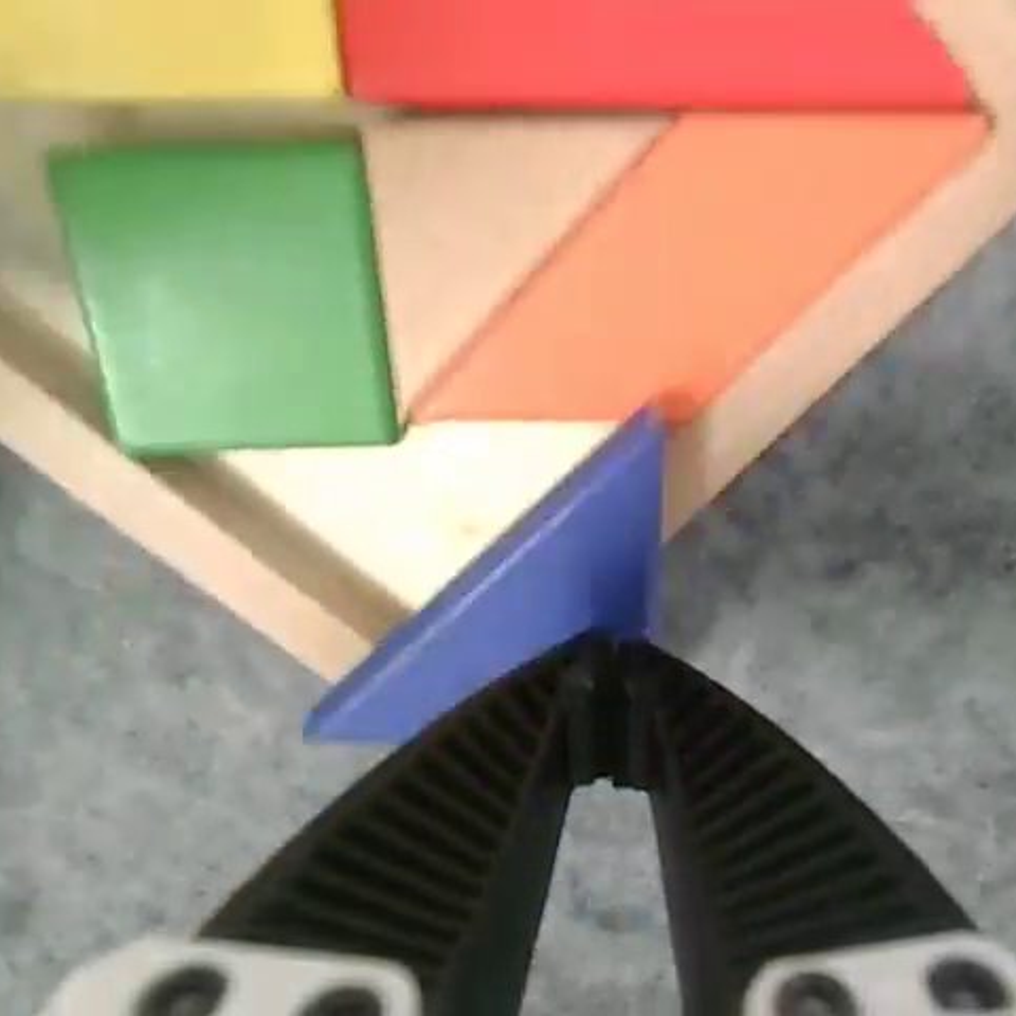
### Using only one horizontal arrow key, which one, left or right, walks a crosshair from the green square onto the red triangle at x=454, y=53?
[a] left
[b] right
[b]

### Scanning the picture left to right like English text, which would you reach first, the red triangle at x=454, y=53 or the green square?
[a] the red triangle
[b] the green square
[b]

